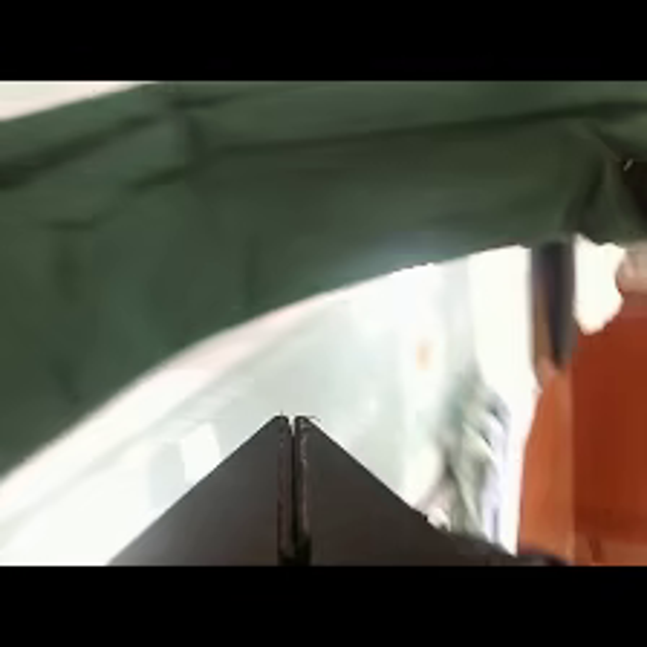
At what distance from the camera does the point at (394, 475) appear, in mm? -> ~699 mm
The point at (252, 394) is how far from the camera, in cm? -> ~49.5 cm
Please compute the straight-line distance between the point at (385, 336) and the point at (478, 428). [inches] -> ~11.9 in
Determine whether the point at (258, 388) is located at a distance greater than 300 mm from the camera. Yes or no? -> yes
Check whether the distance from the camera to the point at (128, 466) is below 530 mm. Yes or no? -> yes
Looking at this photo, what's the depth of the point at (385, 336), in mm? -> ~666 mm
